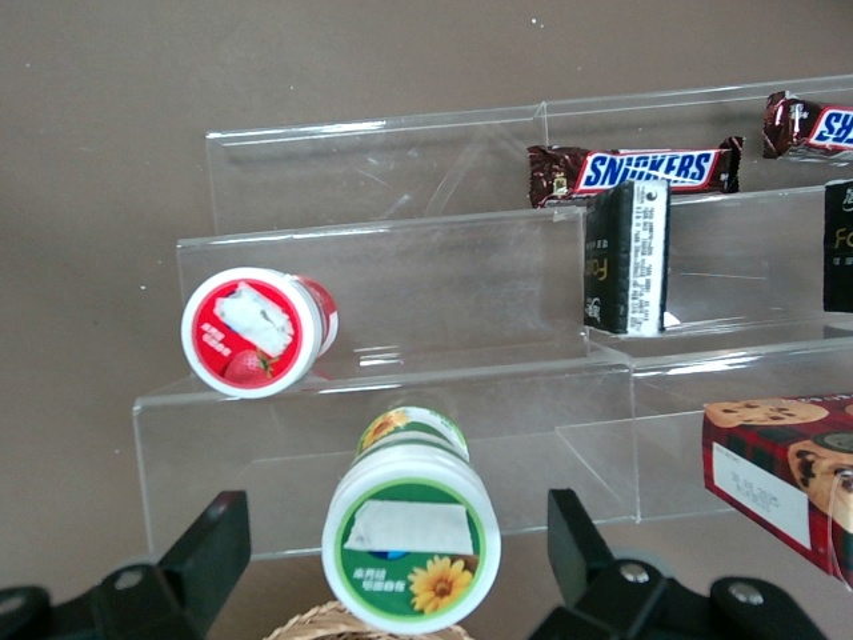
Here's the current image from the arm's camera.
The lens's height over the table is 38.3cm.
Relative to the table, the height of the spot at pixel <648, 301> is 14.1cm.
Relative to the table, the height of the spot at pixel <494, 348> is 8.0cm.
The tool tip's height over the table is 23.1cm.
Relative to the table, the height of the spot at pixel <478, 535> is 23.5cm.
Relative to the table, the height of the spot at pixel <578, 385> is 14.3cm.
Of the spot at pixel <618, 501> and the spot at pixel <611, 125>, the spot at pixel <611, 125> is lower.
